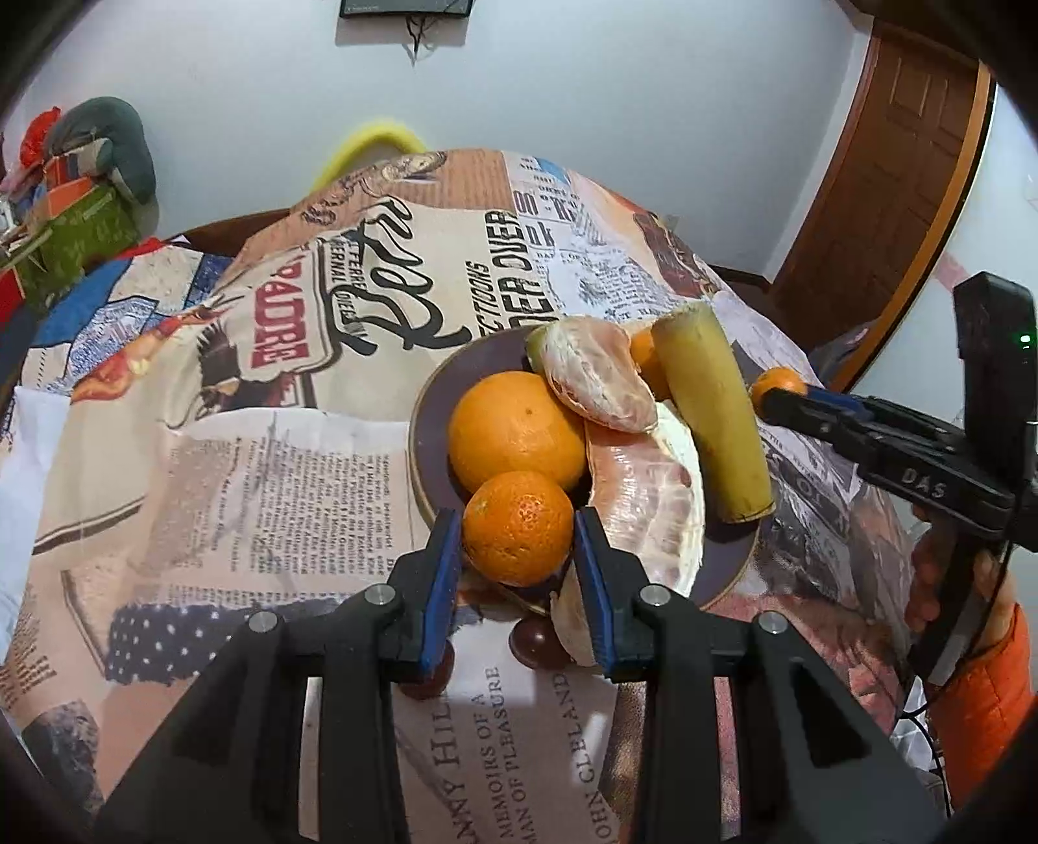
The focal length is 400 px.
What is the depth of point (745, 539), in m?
0.18
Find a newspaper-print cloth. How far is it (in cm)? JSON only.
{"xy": [273, 468], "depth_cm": 16.0}
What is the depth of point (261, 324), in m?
0.23
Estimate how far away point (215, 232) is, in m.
0.58
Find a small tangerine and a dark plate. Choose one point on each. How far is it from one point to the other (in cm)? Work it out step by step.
Small tangerine: pixel (518, 520), depth ≈ 11.3 cm
Dark plate: pixel (420, 422), depth ≈ 18.6 cm
Difference across the image ≈ 5.4 cm
Depth difference = 18.6 − 11.3 = 7.3 cm
Straight-line distance = √(difference across the image² + depth difference²) = √(5.4² + 7.3²) = 9.1 cm
